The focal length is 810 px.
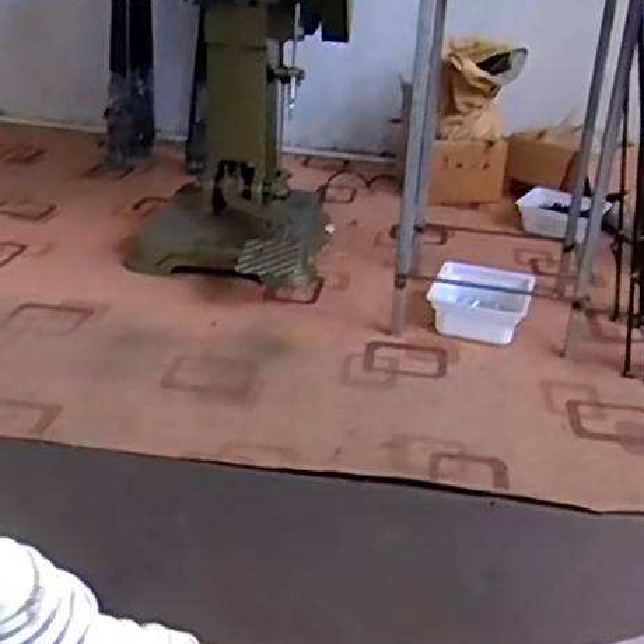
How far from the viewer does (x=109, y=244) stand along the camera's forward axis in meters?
2.23

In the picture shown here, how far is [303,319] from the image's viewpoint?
1.88 m

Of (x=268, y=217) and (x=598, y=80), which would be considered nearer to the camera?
(x=598, y=80)

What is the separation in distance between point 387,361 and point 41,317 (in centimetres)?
77.3

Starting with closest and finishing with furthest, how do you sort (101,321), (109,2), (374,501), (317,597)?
(317,597) → (374,501) → (101,321) → (109,2)

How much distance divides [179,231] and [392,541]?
52.77 inches

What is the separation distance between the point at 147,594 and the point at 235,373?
2.317 ft

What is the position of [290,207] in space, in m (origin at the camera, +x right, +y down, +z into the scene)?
(-0.090, -0.327, 2.333)

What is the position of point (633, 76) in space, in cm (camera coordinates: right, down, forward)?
(66.1, -52.1, 168.5)

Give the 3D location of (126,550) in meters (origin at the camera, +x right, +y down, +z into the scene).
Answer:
(-0.254, 0.298, 1.082)

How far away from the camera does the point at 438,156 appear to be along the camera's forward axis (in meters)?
2.80

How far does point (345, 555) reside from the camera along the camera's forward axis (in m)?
1.06

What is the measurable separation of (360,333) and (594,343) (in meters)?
0.54

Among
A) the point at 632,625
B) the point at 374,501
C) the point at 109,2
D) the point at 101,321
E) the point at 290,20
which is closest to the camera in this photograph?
the point at 632,625

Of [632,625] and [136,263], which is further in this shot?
[136,263]

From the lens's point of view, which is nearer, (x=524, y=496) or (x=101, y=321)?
(x=524, y=496)

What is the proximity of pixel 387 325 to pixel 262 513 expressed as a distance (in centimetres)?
79.0

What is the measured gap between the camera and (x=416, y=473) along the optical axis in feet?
4.55

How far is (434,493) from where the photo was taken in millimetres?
1305

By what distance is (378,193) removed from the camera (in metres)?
2.81

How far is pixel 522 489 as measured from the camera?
138.1 cm

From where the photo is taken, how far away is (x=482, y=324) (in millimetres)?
1789

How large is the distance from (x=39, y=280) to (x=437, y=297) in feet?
3.14
